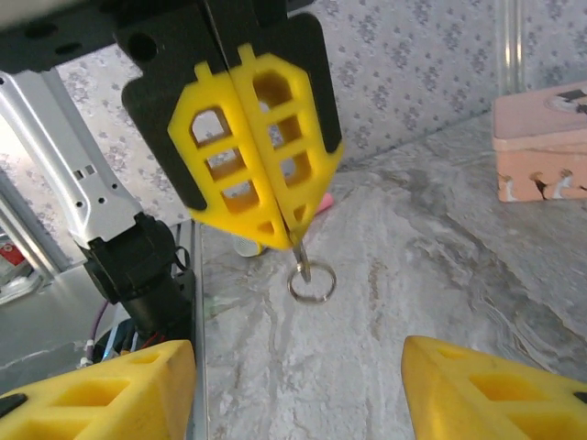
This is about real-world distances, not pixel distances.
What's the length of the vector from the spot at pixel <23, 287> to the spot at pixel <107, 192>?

44.0 centimetres

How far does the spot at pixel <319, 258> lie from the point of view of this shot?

46.5 centimetres

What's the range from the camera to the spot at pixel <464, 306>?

32.8 centimetres

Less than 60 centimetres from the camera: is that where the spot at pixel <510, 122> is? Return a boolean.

true

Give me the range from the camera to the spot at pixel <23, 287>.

63.3 centimetres

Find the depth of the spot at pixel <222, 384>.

33.7 centimetres

